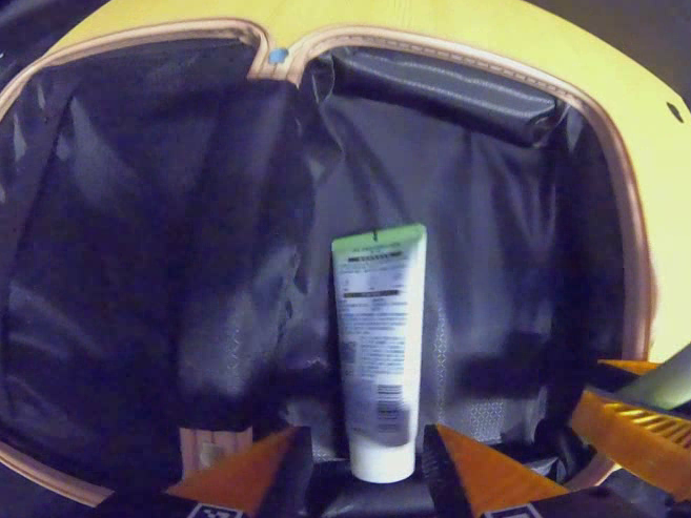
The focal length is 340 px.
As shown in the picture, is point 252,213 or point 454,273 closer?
point 252,213

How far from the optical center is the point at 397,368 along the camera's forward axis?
0.531 ft

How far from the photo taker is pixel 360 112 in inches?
8.37

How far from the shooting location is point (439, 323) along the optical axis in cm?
20.3

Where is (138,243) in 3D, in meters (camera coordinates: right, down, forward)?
(-0.109, -0.011, 0.154)

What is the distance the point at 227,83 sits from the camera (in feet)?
0.518

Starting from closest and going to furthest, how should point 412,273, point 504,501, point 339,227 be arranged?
1. point 504,501
2. point 412,273
3. point 339,227

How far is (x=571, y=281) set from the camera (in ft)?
0.679

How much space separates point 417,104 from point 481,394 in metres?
0.233

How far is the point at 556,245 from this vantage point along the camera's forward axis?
0.215 meters

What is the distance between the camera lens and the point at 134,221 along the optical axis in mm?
154

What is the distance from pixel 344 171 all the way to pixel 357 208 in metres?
0.029

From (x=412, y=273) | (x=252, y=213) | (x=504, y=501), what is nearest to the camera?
(x=504, y=501)

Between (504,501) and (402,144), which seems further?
(402,144)

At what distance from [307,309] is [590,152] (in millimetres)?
237

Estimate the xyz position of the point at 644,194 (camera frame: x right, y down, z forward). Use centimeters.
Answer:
(20.5, -5.7, 16.1)

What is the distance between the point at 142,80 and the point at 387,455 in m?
0.297

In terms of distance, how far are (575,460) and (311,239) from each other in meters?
0.257

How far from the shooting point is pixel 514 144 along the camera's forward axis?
0.223 metres

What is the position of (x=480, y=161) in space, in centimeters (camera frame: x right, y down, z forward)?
(9.5, -8.2, 21.9)

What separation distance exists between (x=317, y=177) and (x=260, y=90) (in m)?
0.075

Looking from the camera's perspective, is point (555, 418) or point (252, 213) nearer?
point (252, 213)

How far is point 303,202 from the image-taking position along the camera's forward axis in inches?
7.30
